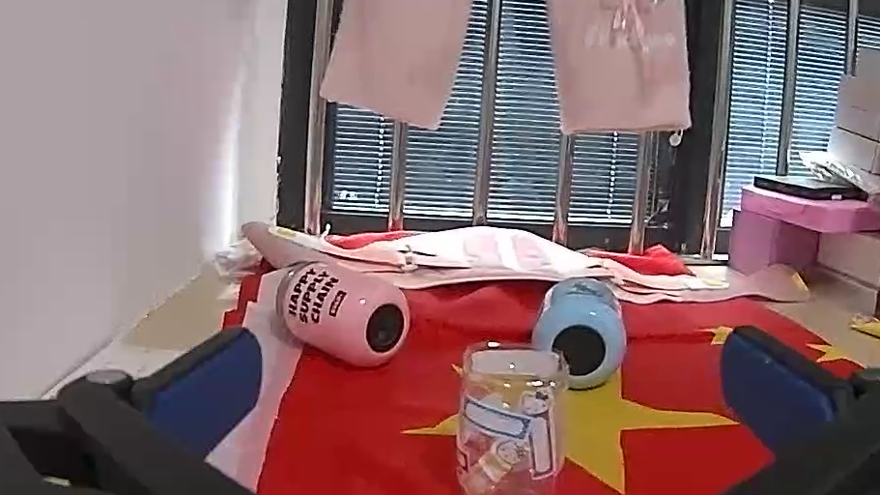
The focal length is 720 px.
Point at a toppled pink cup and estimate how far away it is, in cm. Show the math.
Location: (339, 310)
Edges: (330, 356), (349, 269)
Span in pixels = sqrt((349 - 330)**2 + (356 - 269)**2) = 89 px
Actual span ~ 8.1 cm
Distance from the camera = focal length * actual span / span in pixels = 720 * 8.1 / 89 = 65.5 cm
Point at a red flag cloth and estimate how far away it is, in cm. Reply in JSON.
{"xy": [691, 462], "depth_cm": 46.1}
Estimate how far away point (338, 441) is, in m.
0.472
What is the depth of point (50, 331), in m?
0.474
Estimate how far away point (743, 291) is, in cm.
97.3
